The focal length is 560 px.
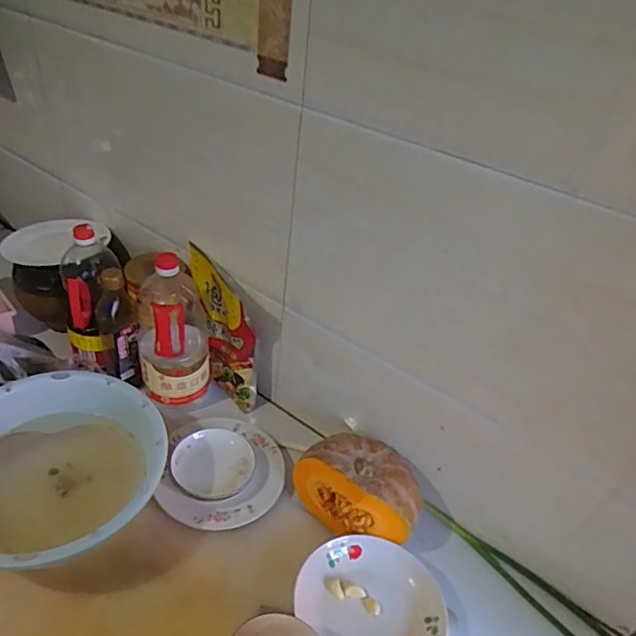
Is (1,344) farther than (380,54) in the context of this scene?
Yes

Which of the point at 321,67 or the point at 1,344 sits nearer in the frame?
the point at 321,67

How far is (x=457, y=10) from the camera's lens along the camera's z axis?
1.724 feet

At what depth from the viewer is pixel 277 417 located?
95.6cm

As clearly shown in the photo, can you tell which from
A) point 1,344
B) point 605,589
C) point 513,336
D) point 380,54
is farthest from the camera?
point 1,344

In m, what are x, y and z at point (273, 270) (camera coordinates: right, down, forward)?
(-0.070, -0.072, 0.852)

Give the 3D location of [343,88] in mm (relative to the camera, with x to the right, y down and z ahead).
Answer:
(26, -254, 639)

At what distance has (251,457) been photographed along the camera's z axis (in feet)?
2.752

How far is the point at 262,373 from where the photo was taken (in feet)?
3.151

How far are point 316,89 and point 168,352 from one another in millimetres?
446

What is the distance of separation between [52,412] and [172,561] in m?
0.289

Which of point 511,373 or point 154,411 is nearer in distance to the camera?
point 511,373

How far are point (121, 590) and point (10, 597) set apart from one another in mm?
136

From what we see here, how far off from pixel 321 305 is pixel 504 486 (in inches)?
13.85

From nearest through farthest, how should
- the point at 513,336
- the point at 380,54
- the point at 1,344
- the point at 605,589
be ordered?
the point at 380,54, the point at 513,336, the point at 605,589, the point at 1,344

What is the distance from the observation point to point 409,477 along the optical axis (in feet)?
2.523

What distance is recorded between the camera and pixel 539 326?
2.083ft

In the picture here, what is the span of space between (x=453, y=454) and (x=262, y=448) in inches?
11.31

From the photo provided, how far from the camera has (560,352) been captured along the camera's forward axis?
0.637 metres

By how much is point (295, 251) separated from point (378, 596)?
1.573ft

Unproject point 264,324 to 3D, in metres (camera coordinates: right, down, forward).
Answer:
(-0.087, 0.011, 0.900)

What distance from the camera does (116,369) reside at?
935 mm

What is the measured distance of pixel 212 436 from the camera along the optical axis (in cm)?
84.4
